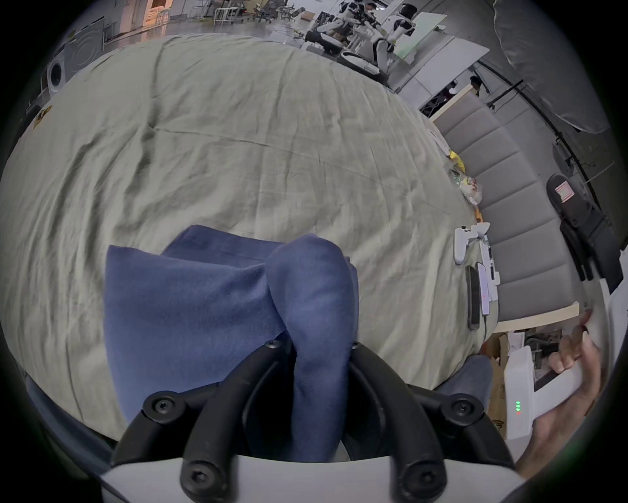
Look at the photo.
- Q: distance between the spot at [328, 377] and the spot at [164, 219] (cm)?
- It comes to 17.9 centimeters.
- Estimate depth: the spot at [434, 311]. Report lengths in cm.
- Close to 26.3 centimeters.
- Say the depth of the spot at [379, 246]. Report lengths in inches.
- Looks like 9.5 inches.
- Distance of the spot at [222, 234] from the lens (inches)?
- 6.2 inches from the camera.
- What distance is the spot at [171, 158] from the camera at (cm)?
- 14.8 centimeters or so.
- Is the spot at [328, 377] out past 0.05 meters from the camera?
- yes
